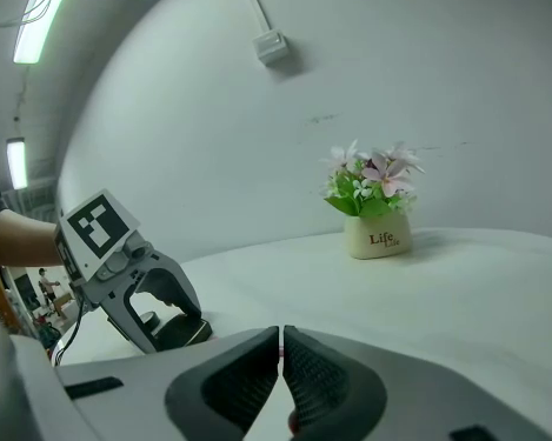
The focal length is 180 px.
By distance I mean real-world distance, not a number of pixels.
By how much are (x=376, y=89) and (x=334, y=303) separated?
0.51 metres

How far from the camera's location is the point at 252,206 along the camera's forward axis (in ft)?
1.89

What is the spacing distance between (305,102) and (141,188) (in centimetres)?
83.6

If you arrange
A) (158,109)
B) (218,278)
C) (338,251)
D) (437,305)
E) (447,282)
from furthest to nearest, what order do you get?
(158,109) → (218,278) → (338,251) → (447,282) → (437,305)

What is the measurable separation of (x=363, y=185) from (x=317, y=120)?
1.019 feet

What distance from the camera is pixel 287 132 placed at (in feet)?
1.58

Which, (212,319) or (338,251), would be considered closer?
(212,319)

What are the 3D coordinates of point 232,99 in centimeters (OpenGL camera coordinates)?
(-14.0, 38.9, -51.5)

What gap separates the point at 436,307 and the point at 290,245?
38.6cm

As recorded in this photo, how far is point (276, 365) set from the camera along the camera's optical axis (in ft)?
0.29

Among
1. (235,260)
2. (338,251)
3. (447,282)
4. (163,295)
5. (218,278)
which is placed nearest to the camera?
(447,282)

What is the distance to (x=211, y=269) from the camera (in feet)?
1.56

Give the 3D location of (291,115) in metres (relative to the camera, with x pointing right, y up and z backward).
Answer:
(0.041, 0.295, -0.468)

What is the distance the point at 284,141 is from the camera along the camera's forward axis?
1.616 feet

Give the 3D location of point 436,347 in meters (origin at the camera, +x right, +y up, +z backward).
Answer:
(0.137, -0.106, -0.096)

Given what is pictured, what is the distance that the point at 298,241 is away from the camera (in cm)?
50.3

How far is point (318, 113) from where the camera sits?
17.39 inches

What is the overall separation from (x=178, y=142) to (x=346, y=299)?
75.4 cm

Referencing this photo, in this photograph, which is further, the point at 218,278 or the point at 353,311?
the point at 218,278

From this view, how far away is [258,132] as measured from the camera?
1.685 ft

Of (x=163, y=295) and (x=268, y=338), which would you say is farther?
(x=163, y=295)

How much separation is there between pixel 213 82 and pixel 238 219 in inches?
19.03

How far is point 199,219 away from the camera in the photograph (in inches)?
26.68
